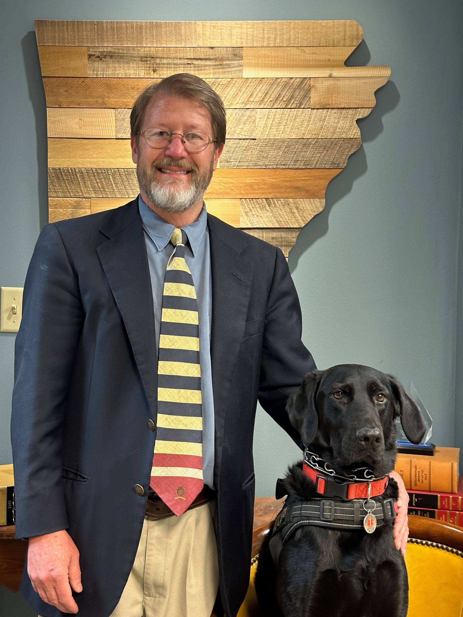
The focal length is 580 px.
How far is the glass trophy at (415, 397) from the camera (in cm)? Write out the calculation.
Endpoints: (411, 381), (412, 454)
Physical size ~ 22.8 cm
Size in pixels = sqrt((412 - 411)**2 + (454 - 381)**2) = 73 px
Depth = focal length * physical size / size in pixels = 580 * 22.8 / 73 = 181.2 cm
